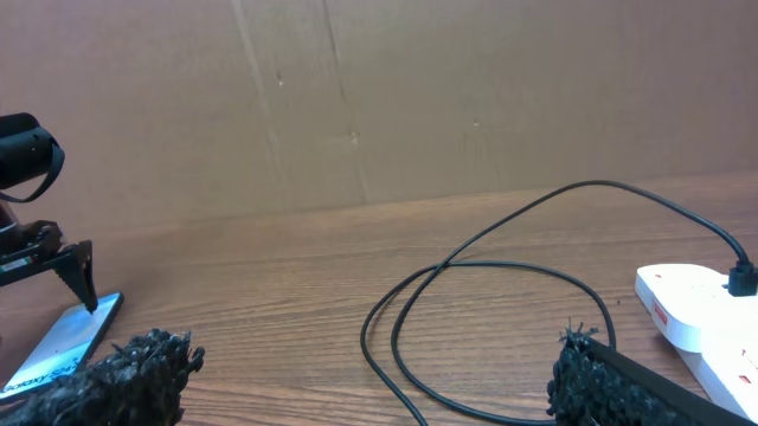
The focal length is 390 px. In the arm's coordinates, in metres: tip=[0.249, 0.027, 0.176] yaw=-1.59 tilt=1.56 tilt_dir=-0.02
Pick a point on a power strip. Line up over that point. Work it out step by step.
Power strip: pixel (704, 318)
Going straight down, the gripper lands: below the image
Gap right in the image ≈ 0.200 m
Gap up in the image ≈ 0.132 m
Image right, in the arm's axes = (cos(yaw), sin(yaw)) = (cos(-1.59), sin(-1.59)) = (-0.019, -1.000)
Image up, in the arm's axes = (-sin(yaw), cos(yaw)) = (1.000, -0.019)
Move = gap right × image right + gap up × image up = 0.200 × (-0.019, -1.000) + 0.132 × (1.000, -0.019) = (0.128, -0.203) m
New position = tip + move = (0.249, 0.027) + (0.128, -0.203) = (0.377, -0.176) m
Length of the move = √(0.128² + (-0.203)²) = 0.240 m
Lined up before the move (within 0.02 m)? 0.240 ≥ 0.02, so no
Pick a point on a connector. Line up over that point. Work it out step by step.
Connector: pixel (743, 273)
Going straight down, the gripper lands: below the image
Gap right in the image ≈ 0.223 m
Gap up in the image ≈ 0.139 m
Image right, in the arm's axes = (cos(yaw), sin(yaw)) = (cos(-1.59), sin(-1.59)) = (-0.019, -1.000)
Image up, in the arm's axes = (-sin(yaw), cos(yaw)) = (1.000, -0.019)
Move = gap right × image right + gap up × image up = 0.223 × (-0.019, -1.000) + 0.139 × (1.000, -0.019) = (0.135, -0.226) m
New position = tip + move = (0.249, 0.027) + (0.135, -0.226) = (0.384, -0.199) m
Length of the move = √(0.135² + (-0.226)²) = 0.263 m
Lined up before the move (within 0.02 m)? 0.263 ≥ 0.02, so no
